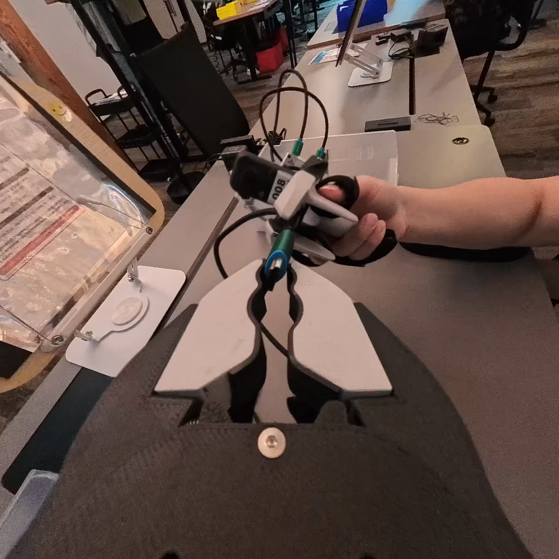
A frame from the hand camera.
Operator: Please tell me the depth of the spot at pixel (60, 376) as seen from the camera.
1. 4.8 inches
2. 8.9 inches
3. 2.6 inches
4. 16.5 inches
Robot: 4.
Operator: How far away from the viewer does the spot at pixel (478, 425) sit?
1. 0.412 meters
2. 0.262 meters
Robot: 2.
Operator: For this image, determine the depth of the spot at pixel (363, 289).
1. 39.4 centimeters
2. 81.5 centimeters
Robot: 1.
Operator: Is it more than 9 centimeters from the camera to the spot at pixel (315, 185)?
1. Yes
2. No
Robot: 1.
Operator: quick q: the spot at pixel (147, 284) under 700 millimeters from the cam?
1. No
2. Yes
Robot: 2.
